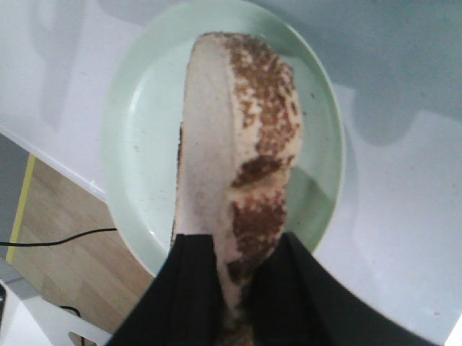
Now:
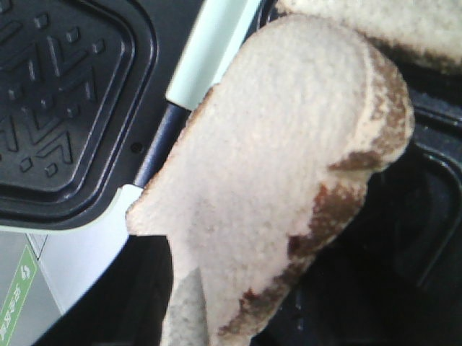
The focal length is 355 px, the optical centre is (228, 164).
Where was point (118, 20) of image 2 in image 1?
out of view
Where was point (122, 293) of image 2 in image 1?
on the gripper
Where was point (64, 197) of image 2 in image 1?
out of view
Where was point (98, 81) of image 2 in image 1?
out of view
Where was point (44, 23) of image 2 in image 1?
out of view
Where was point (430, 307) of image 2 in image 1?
on the gripper
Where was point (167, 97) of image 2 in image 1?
out of view
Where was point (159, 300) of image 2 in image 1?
on the gripper
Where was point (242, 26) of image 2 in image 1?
out of view
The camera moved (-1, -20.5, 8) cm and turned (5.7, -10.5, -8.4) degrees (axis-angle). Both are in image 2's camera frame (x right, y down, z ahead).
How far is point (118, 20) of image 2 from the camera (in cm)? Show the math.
Same point in image 1: out of view, so can't triangulate
Depth by eye ≈ 16.6 cm
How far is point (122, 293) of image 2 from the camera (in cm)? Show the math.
Same point in image 1: it moves with the camera, so can't triangulate
Depth by eye ≈ 8.9 cm
